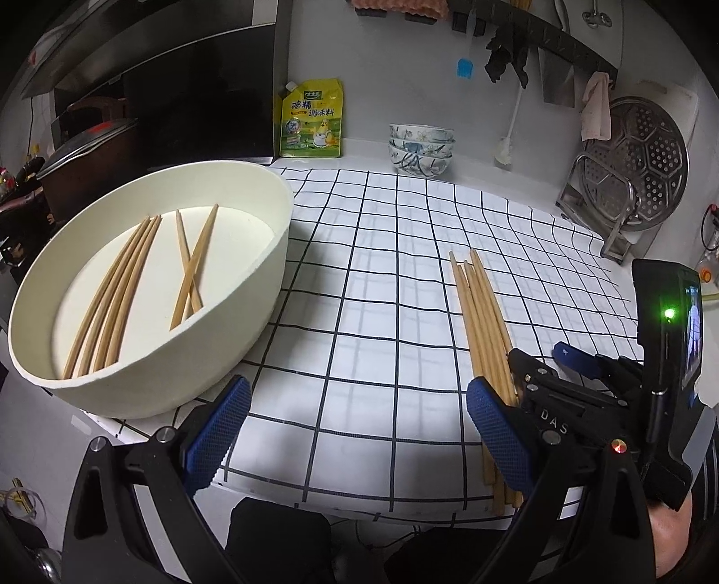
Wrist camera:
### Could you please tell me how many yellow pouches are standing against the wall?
There is one yellow pouch.

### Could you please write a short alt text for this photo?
Gripper sorting chopsticks on a kitchen counter

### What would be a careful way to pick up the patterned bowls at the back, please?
Lift gently, one at a time

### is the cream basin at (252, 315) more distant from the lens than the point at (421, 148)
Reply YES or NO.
NO.

